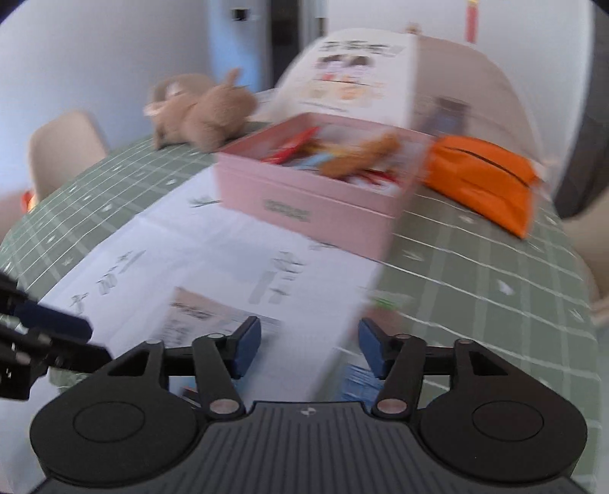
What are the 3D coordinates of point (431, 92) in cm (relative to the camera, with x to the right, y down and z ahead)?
(24.2, -31.2, 44.9)

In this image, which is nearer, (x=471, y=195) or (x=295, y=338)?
(x=295, y=338)

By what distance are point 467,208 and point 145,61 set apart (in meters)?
2.425

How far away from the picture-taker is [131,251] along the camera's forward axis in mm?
269

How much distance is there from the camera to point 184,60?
190.7 cm

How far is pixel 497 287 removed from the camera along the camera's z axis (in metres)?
0.225

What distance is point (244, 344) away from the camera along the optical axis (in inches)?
3.76

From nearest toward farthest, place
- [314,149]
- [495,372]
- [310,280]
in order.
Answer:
[495,372] → [310,280] → [314,149]

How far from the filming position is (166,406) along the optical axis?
50mm

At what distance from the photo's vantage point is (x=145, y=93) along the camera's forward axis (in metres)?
1.710

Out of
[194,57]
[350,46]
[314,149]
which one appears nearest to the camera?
[314,149]

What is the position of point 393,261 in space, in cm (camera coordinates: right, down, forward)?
(7.9, 0.9, 25.4)

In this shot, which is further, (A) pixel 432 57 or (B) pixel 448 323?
(A) pixel 432 57

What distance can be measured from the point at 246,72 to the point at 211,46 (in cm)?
67.5

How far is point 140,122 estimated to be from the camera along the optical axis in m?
1.779

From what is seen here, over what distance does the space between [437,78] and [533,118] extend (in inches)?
64.50

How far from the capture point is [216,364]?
0.072m

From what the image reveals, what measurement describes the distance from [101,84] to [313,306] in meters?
2.215

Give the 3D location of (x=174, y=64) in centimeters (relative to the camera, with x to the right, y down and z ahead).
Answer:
(-115.7, -162.2, 183.1)

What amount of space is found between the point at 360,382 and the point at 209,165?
0.387 meters

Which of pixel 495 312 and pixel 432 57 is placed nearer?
pixel 495 312

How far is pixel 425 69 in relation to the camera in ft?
1.430

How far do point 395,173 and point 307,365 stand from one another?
26.1cm
